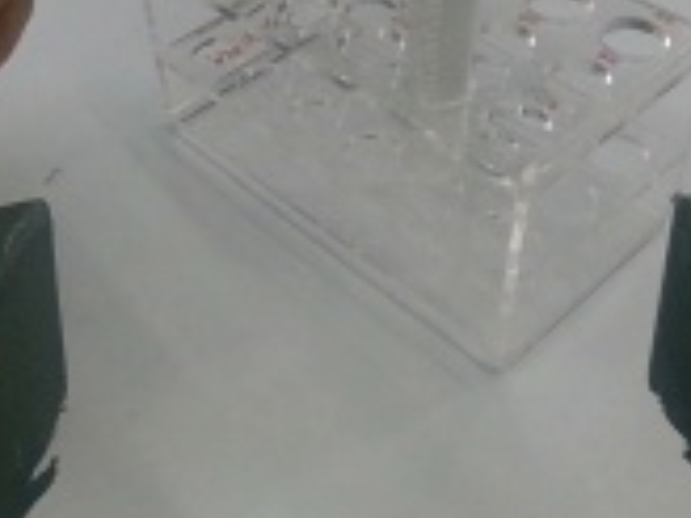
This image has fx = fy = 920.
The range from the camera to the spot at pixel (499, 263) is 24.5 centimetres.
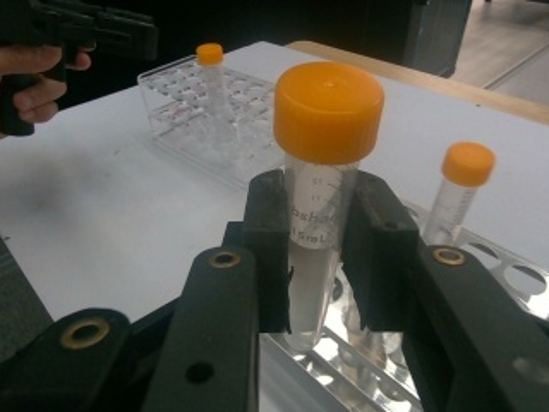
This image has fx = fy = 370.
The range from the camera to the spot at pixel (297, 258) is 10.0 centimetres.
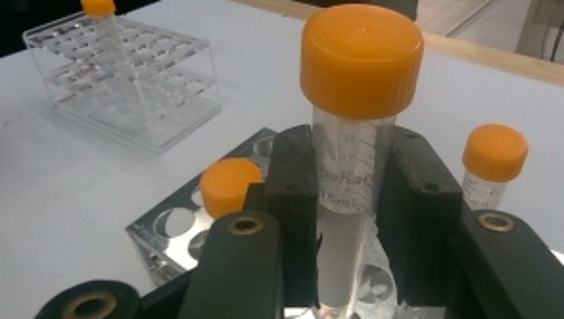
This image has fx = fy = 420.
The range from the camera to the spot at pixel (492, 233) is 6.8 centimetres.
